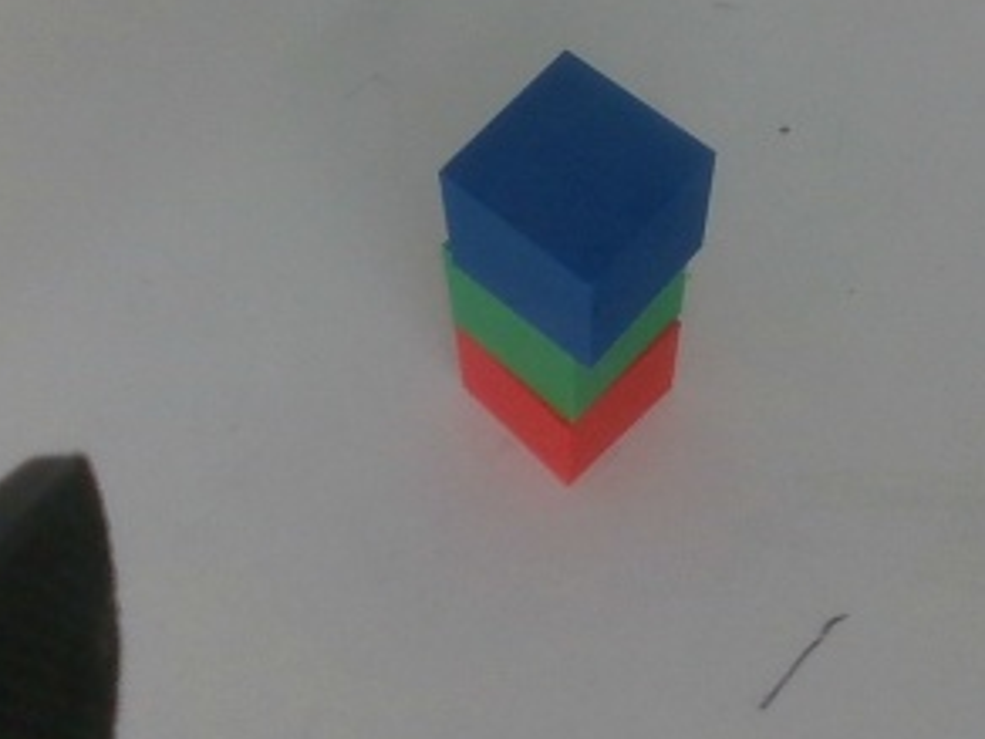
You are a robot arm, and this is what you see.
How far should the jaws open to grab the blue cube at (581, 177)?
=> 62 millimetres
